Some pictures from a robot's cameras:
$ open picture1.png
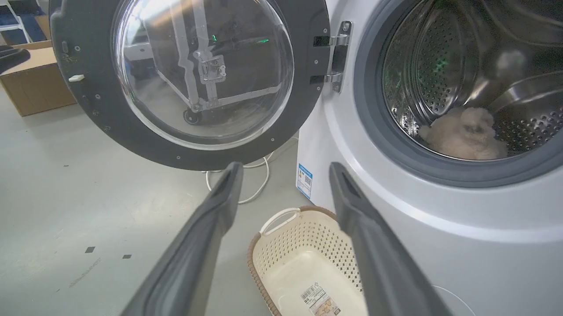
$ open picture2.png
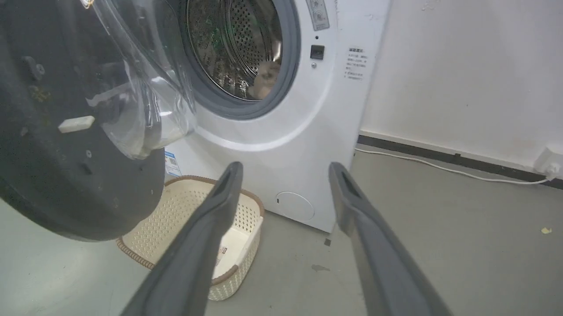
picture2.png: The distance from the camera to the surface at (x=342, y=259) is 564 mm.
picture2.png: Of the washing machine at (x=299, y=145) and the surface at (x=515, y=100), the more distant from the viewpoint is the surface at (x=515, y=100).
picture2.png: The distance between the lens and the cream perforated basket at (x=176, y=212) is 610 mm.
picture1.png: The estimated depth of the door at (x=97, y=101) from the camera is 346 mm.
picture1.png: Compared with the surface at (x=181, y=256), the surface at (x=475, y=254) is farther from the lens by 268 mm.
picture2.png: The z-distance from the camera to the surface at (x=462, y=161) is 839 mm.
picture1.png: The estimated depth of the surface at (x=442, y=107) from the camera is 643 mm.
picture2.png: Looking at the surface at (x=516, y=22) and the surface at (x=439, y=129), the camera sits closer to the surface at (x=516, y=22).
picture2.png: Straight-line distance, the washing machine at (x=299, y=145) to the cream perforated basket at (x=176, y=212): 412 mm.
